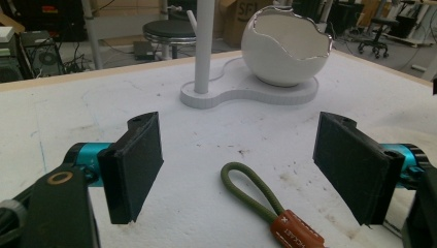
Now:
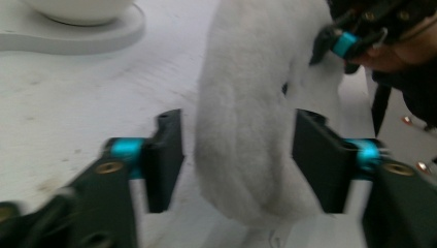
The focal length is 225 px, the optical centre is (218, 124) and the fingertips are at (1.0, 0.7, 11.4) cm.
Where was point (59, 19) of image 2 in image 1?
[267, 81]
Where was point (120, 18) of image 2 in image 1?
[301, 82]
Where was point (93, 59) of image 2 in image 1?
[287, 108]
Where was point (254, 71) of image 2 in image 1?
out of view
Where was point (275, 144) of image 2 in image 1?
out of view
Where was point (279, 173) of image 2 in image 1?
out of view
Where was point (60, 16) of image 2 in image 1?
[268, 79]
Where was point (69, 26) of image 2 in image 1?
[272, 86]
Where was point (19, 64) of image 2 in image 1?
[250, 107]
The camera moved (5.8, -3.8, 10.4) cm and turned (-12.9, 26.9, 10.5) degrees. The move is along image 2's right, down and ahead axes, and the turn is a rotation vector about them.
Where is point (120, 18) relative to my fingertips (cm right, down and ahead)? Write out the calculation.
In image 1: (301, 82)
Lens distortion: small
Without the rotation = (301, 82) rotated by (12.9, -26.9, -10.5) degrees = (180, 24)
Shift in x = 180 - 120 = 60 px
Pixels from centre = 180 - 218 = -38 px
Depth = (focal length · move right - pixels from centre · move ahead) / shift = (225 · 5.8 - (-38) · 10.4) / 60 = (1305 - (-395.2)) / 60 = 1700.2 / 60 = 28.3 cm
Right of the camera ≈ -12.6 cm
Down from the camera ≈ -13.5 cm
From the fingertips = (right, down, depth) - fingertips = (-12.6, -13.5, 28.3) - (1.0, 0.7, 11.4) = (-13.6, -14.2, 16.9) cm
If I closed now, would that point be between the fingertips? no
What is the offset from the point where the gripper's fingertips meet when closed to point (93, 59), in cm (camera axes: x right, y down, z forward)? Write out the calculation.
In image 1: (287, 108)
Lens distortion: small
Without the rotation = (287, 108) rotated by (12.9, -26.9, -10.5) degrees = (171, 53)
Shift in x = 171 - 93 = 78 px
Pixels from centre = 171 - 218 = -47 px
Depth = (focal length · move right - pixels from centre · move ahead) / shift = (225 · 5.8 - (-47) · 10.4) / 78 = (1305 - (-488.8)) / 78 = 1793.8 / 78 = 23.0 cm
Right of the camera ≈ -13.0 cm
Down from the camera ≈ -6.7 cm
From the fingertips = (right, down, depth) - fingertips = (-13.0, -6.7, 23.0) - (1.0, 0.7, 11.4) = (-14.0, -7.4, 11.6) cm
If I closed now, would that point be between the fingertips? no
